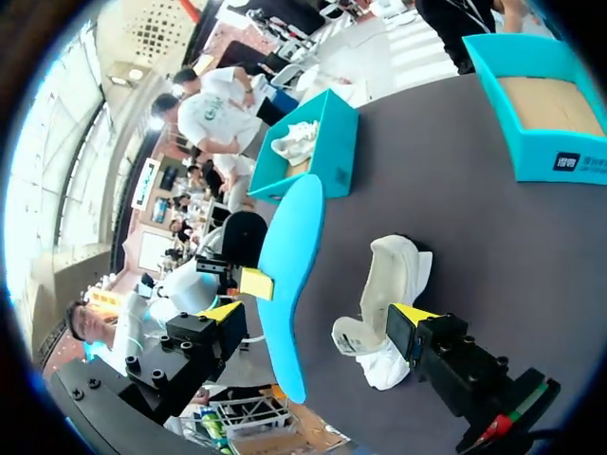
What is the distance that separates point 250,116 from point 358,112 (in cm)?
111.6

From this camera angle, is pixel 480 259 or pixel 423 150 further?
pixel 423 150

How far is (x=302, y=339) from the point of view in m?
0.53

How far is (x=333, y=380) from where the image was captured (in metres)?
0.41

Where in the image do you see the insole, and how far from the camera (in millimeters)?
[290, 257], 172 millimeters

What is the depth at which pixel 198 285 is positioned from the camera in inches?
13.46

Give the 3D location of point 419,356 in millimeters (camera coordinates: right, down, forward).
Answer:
(45, 55, 68)

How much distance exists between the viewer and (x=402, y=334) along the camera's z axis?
3.47 inches

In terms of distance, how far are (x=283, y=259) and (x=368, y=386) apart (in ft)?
1.25

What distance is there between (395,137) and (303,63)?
4290mm

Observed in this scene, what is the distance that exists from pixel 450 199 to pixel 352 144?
321mm

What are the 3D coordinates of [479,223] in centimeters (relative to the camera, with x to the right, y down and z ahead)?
(28.4, -1.8, 26.5)

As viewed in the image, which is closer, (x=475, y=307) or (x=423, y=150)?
(x=475, y=307)

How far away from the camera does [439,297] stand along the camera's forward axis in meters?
0.29

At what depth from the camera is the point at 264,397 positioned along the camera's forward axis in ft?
5.34

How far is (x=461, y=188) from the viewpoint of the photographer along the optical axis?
300 millimetres

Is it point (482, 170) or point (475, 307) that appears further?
point (482, 170)

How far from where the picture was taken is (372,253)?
1.401 feet
